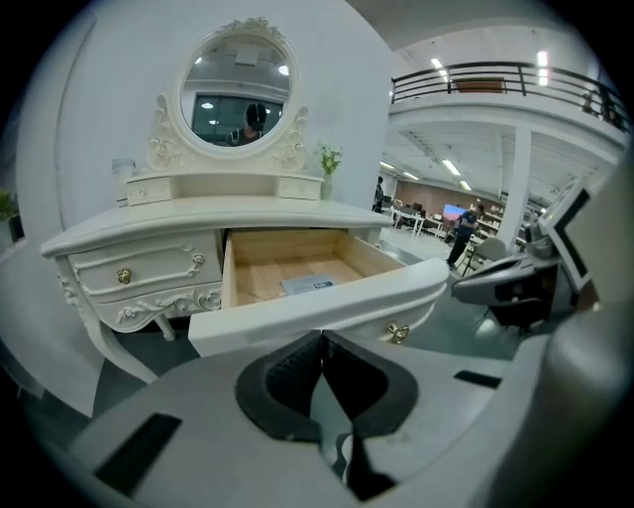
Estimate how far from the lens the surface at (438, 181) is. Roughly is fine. roughly 420 centimetres
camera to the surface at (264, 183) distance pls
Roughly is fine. roughly 54 centimetres
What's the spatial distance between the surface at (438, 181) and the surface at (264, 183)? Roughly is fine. roughly 630 centimetres
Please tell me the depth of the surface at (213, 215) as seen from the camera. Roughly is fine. roughly 22 centimetres
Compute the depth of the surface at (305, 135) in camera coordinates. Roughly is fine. roughly 57 centimetres
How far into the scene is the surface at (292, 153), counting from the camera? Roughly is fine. roughly 57 centimetres
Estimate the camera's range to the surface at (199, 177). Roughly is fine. roughly 42 centimetres
